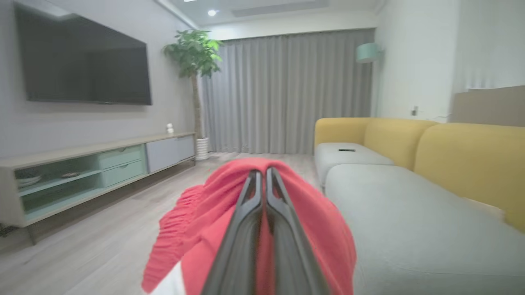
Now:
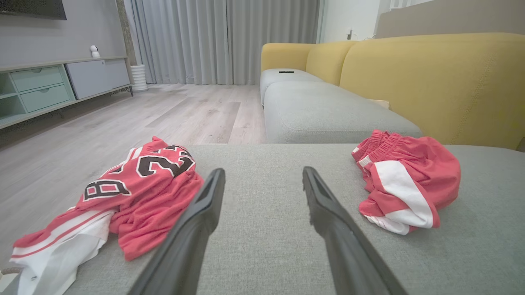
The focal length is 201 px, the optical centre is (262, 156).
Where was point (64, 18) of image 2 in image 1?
[150, 104]
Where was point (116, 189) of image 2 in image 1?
out of view
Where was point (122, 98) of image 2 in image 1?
[185, 167]
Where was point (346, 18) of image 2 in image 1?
[407, 94]
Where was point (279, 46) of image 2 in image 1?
[335, 120]
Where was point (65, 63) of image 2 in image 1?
[145, 142]
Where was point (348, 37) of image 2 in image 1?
[413, 113]
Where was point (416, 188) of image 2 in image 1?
out of view
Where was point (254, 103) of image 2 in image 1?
[309, 178]
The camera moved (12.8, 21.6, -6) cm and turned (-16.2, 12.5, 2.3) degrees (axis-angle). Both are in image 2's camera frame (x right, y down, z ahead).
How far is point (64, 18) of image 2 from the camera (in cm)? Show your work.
Match in image 1: (150, 104)
Lens distortion: too large to triangulate
Depth ≈ 188.9 cm
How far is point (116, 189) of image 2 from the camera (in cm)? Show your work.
Match in image 1: out of view, so can't triangulate
Depth ≈ 24.0 cm
